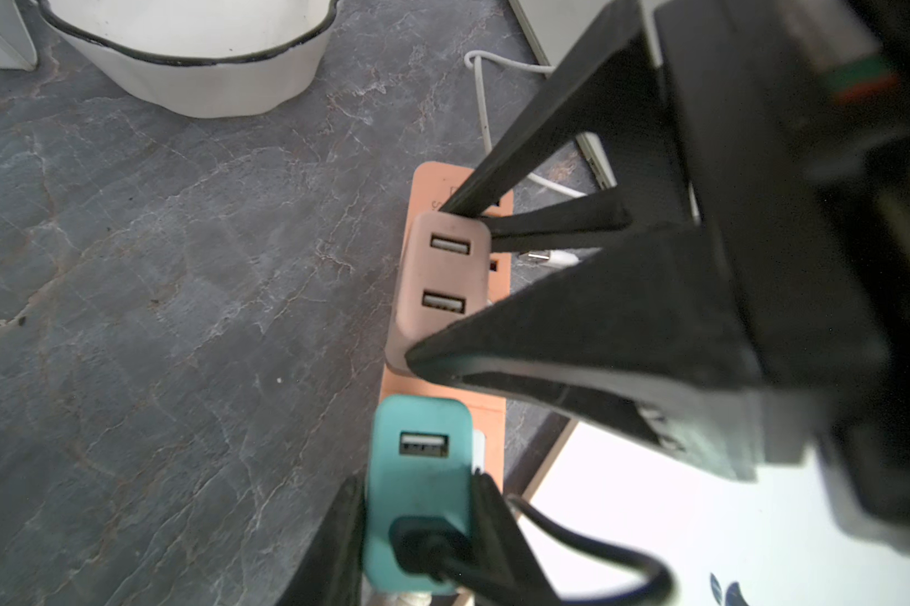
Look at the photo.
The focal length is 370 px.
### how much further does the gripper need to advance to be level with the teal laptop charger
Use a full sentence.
Projected onto the approach axis, the distance from the fingertips to the teal laptop charger comes to 0.5 centimetres.

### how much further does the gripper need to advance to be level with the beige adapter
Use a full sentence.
Projected onto the approach axis, the distance from the fingertips to the beige adapter comes to 3.3 centimetres.

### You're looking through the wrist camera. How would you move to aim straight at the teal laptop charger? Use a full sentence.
The lateral and vertical move bringing the gripper in line with the teal laptop charger is 0.2 centimetres to the right and 1.5 centimetres up.

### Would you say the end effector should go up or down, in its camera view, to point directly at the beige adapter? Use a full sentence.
For the fingers to point right at the beige adapter, the wrist-cam view says move up.

